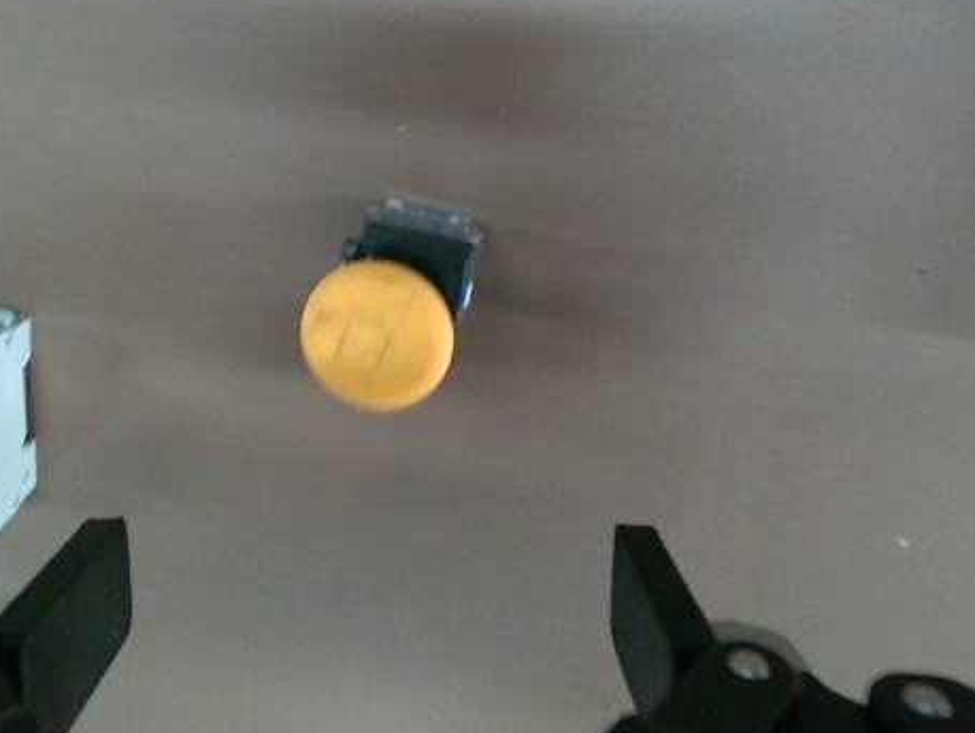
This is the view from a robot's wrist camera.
**how far do the fingers have to go forward to get to the yellow button
Roughly is fine.**
0.04 m

**wrist cam: the yellow button above or below the jaws' center line, how far
Roughly is fine.**
up: 0.03 m

